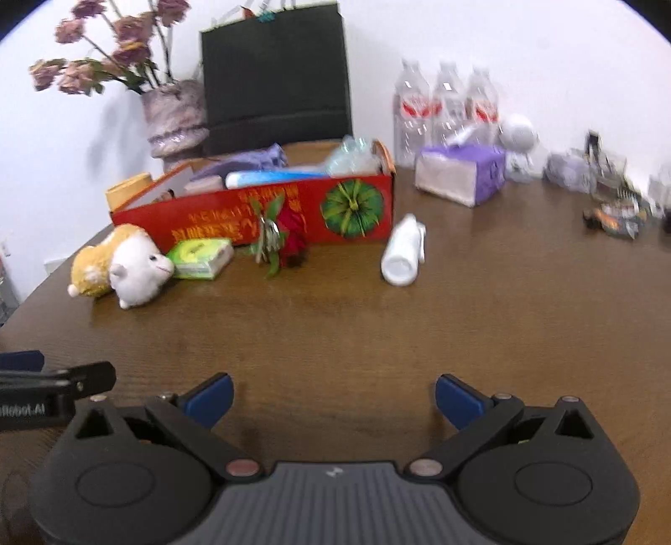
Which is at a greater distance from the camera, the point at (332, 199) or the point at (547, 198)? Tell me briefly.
I think the point at (547, 198).
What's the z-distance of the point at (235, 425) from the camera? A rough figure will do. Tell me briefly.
The camera is 155 millimetres from the point at (235, 425).
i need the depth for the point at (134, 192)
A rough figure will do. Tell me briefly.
I'd say 426 millimetres.
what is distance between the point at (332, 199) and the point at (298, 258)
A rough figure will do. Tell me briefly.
roughly 65 millimetres
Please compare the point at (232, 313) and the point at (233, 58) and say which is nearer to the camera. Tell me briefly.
It's the point at (232, 313).
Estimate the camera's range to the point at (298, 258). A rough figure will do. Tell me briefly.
Roughly 295 millimetres from the viewpoint.
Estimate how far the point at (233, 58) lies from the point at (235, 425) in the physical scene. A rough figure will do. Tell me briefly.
About 550 millimetres, straight-line.
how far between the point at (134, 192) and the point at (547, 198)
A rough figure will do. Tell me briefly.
My estimate is 712 millimetres.
